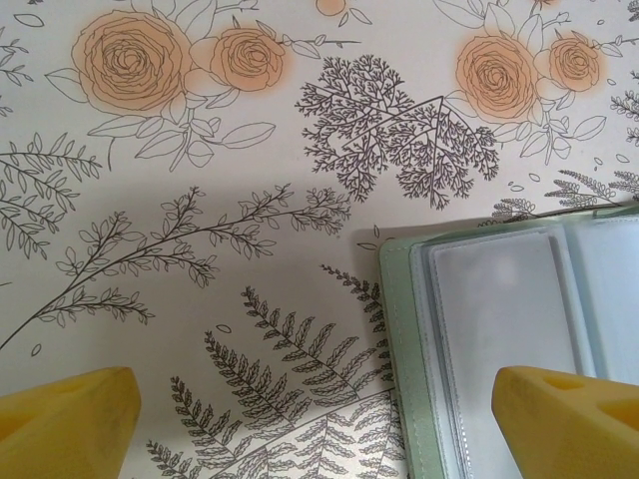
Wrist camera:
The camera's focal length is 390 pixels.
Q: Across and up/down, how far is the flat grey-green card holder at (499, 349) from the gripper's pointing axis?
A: Right 2.5 in / down 1.0 in.
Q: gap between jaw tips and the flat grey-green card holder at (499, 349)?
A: Roughly 3.1 in.
